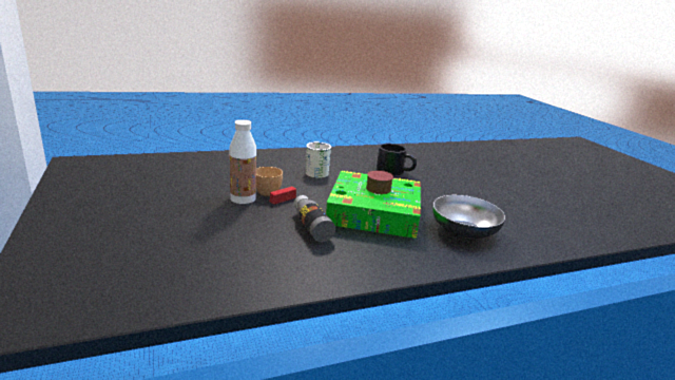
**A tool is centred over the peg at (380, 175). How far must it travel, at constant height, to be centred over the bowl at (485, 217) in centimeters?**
18.0

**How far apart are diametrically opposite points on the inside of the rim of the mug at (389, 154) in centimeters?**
6.2

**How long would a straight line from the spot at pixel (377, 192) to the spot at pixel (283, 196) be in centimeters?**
19.3

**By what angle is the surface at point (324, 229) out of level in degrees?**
90

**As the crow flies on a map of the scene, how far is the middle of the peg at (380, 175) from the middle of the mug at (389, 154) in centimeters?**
24.2

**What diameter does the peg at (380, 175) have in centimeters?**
5.1

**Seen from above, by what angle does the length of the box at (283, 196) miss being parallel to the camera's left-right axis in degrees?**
44

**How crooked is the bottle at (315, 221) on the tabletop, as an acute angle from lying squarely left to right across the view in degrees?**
66

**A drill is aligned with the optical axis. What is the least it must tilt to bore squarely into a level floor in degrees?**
66

